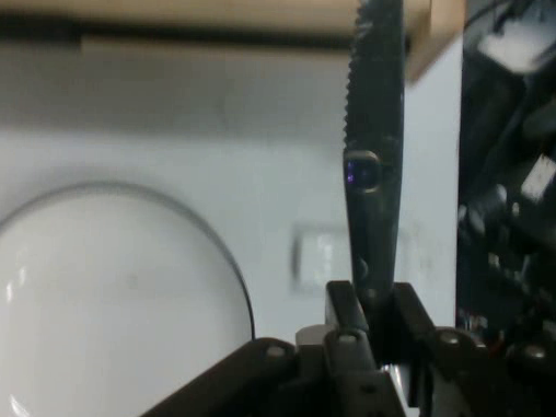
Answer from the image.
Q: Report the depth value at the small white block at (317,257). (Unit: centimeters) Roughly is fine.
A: It's about 41 centimeters away.
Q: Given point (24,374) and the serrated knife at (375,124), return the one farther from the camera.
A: Point (24,374), it's more distant.
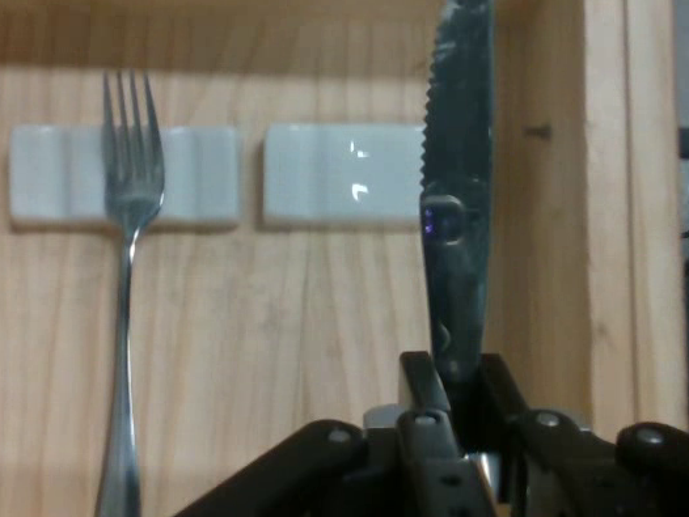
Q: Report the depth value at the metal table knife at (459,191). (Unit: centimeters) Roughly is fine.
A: It's about 18 centimeters away.
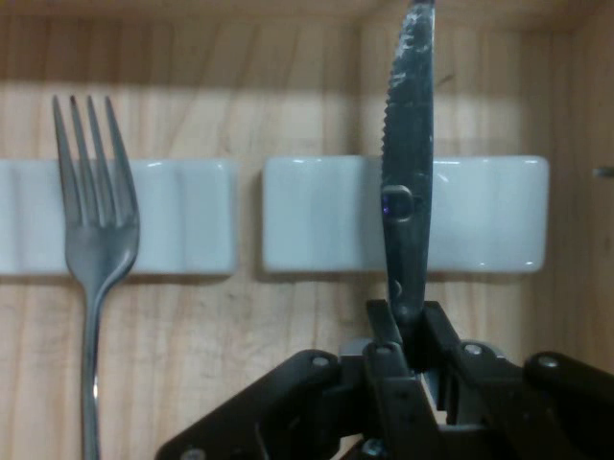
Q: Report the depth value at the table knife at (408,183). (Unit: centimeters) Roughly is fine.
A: It's about 18 centimeters away.
